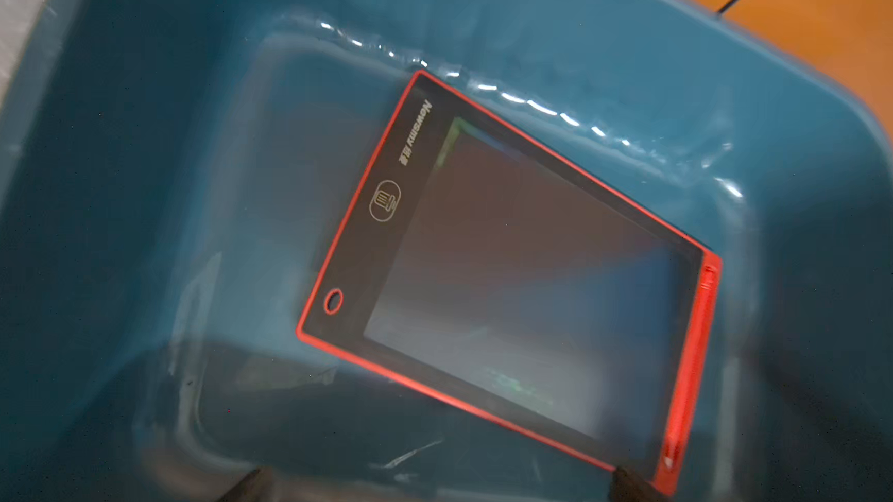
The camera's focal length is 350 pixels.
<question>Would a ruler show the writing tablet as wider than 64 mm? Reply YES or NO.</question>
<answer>YES</answer>
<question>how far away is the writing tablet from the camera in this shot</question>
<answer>189 mm</answer>
